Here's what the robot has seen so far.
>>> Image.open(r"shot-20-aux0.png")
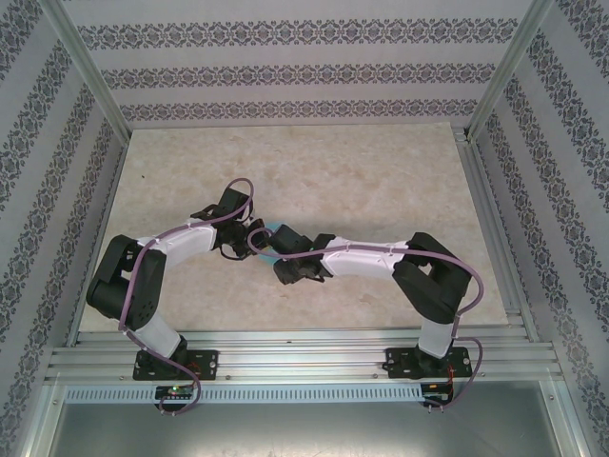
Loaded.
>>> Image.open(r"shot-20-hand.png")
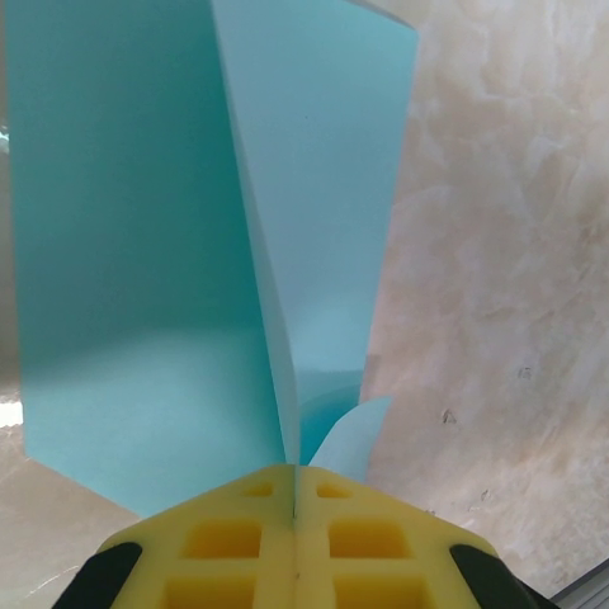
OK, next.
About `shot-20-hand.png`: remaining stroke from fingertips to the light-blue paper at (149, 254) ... 0.03m
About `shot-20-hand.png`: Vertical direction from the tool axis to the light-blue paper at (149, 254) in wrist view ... Up
